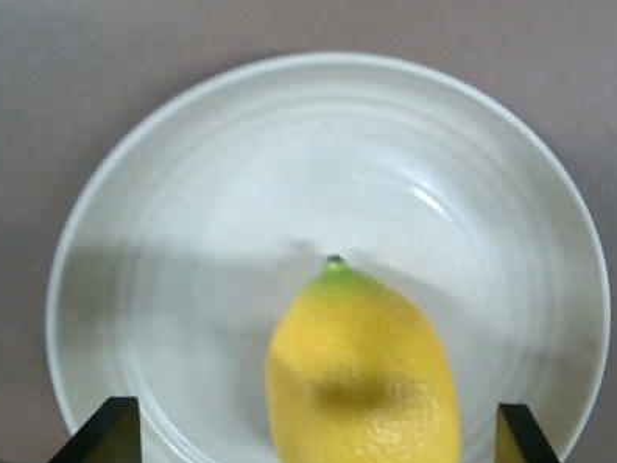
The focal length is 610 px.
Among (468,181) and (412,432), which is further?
(468,181)

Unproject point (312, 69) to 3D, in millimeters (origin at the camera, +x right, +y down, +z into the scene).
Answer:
(2, -52, 194)

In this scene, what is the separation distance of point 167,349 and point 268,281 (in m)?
0.046

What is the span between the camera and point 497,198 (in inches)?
8.40

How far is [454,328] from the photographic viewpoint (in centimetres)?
23.0

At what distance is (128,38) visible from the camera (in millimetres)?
214

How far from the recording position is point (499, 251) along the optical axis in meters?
0.221

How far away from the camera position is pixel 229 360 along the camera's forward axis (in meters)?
0.234

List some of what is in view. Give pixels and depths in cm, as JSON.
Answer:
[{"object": "beige plate", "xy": [245, 181], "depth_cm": 21.7}, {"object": "lemon", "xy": [362, 402], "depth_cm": 17.9}]

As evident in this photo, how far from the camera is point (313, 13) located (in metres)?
0.211

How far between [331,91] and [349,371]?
0.091m

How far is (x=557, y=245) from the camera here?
8.32 inches

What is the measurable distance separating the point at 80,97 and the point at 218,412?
0.416 feet

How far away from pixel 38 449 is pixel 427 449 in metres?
0.159

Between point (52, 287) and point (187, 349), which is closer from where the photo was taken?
point (52, 287)

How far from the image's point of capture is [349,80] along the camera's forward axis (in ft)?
0.648

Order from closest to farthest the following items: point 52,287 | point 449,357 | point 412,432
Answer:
1. point 412,432
2. point 52,287
3. point 449,357

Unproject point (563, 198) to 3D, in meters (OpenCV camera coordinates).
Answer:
(0.088, -0.011, 0.202)
